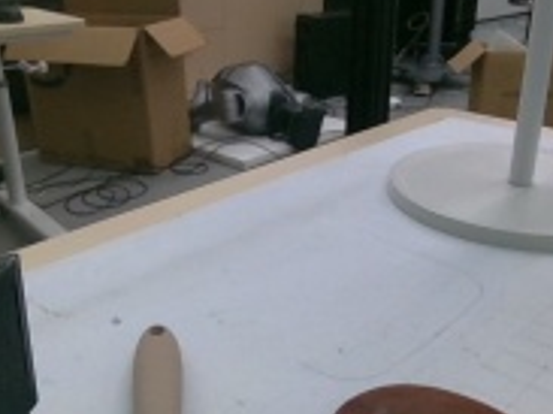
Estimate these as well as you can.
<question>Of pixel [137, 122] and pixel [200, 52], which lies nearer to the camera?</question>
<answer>Pixel [137, 122].</answer>
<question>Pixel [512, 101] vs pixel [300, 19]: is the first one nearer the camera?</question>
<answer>Yes.</answer>
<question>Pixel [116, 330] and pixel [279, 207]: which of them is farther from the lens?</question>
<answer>Pixel [279, 207].</answer>
